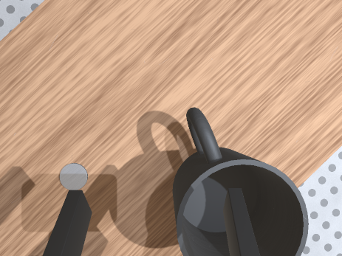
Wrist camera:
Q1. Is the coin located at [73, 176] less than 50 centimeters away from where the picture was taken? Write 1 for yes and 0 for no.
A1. 1

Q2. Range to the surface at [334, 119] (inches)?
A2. Looks like 8.9 inches.

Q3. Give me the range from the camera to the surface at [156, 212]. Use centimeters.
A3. About 22.3 centimeters from the camera.

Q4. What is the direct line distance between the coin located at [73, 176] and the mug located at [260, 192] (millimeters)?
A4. Around 160 millimeters.

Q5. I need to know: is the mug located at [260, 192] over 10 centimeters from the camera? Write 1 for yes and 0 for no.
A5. 1

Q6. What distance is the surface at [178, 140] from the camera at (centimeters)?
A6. Roughly 22.3 centimeters.

